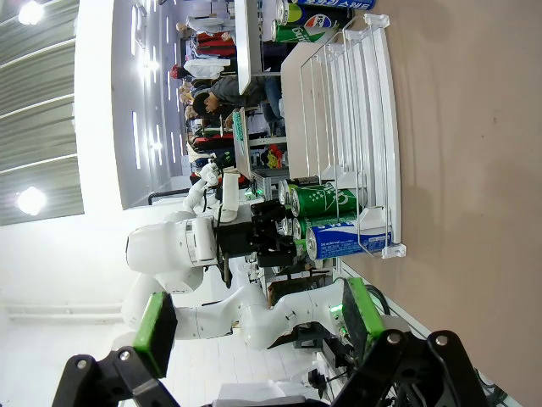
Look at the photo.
> What depth does the camera see point column 89, row 182 at?
Options: 13.7ft | 7.5ft | 25.2ft
13.7ft
> Is it the case that point column 107, row 393 is closer to the camera than point column 384, row 83?
Options: Yes | No
Yes
> i need the depth for point column 472, row 383
Options: 0.2ft | 0.5ft | 1.0ft
0.2ft
> Point column 150, row 121 nearer to the lens than point column 18, row 153?
Options: Yes | No
No
> Guess how far point column 258, row 370 is from the lens.
Options: 23.5ft | 2.5ft | 5.3ft | 11.2ft
11.2ft
> Q: distance between point column 89, row 182 and point column 472, row 383?
Options: 16.7ft | 9.6ft
16.7ft
